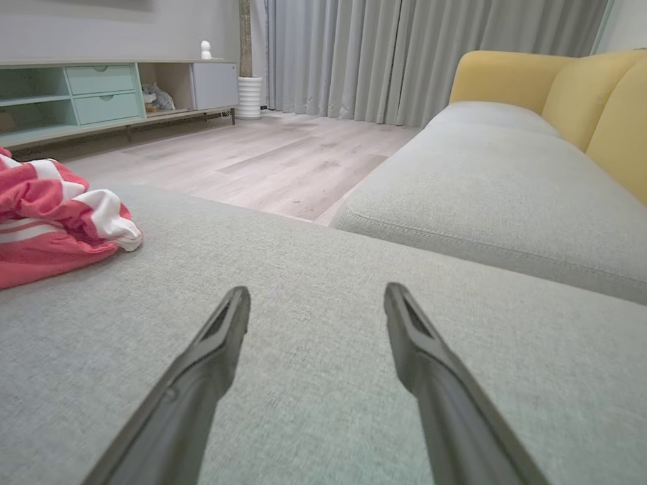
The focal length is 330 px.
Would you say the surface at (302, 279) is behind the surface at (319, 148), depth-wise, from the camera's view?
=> no
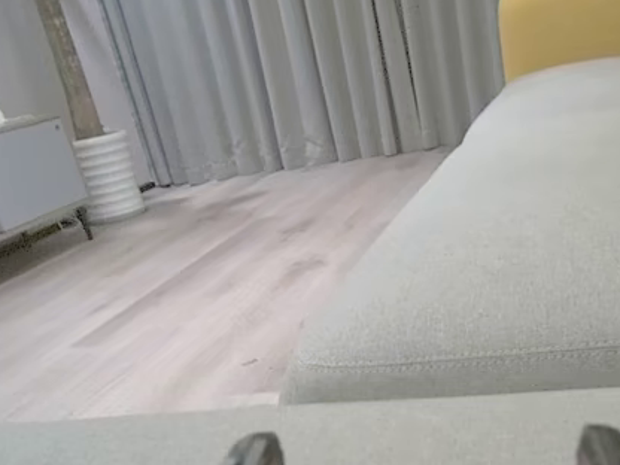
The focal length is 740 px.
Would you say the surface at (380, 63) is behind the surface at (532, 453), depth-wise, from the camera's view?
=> yes
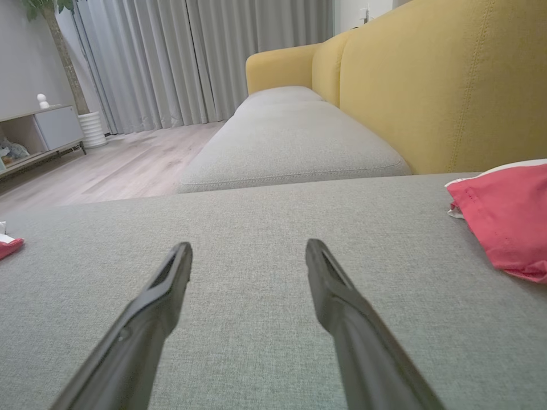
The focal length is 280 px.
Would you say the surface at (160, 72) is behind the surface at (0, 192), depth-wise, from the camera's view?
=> yes
